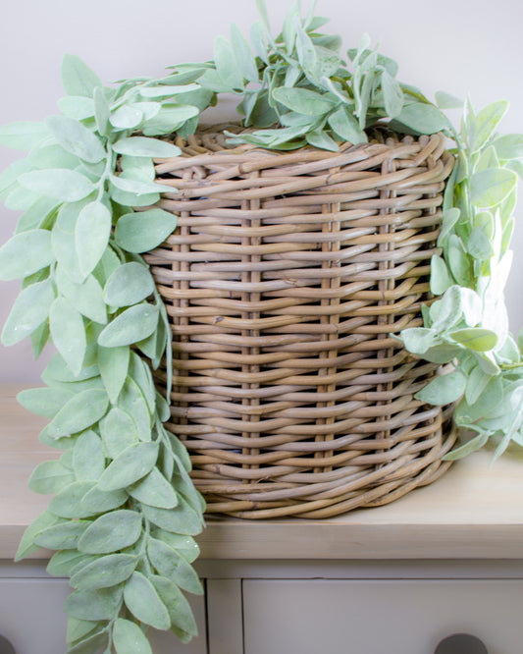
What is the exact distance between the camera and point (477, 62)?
711 millimetres

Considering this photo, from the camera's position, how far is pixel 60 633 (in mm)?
544

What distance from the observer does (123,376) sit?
0.46 meters

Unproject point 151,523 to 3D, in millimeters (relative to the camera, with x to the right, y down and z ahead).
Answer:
(-91, 163, 468)

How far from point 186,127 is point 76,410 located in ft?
0.88

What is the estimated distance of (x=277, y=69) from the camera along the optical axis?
537 mm

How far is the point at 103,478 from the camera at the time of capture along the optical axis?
0.43 meters

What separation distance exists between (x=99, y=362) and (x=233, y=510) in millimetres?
171

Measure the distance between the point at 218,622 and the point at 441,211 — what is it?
0.42 metres

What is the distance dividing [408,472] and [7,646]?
1.37 feet

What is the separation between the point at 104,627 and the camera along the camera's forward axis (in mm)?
445

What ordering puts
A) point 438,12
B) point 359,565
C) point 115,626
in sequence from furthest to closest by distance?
1. point 438,12
2. point 359,565
3. point 115,626

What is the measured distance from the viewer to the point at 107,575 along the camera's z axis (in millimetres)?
435

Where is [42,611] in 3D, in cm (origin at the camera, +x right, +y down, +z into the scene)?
(-21, 27, 54)

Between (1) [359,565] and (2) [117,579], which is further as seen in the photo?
(1) [359,565]

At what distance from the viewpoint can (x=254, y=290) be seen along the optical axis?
1.45 ft

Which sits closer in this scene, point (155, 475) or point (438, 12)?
point (155, 475)

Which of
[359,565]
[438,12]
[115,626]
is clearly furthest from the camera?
[438,12]

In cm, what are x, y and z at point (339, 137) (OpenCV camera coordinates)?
(7, -16, 48)

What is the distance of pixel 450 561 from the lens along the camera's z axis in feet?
1.69

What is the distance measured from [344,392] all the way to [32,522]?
0.28m

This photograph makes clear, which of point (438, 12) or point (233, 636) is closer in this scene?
point (233, 636)

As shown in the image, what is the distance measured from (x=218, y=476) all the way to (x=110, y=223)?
0.23m
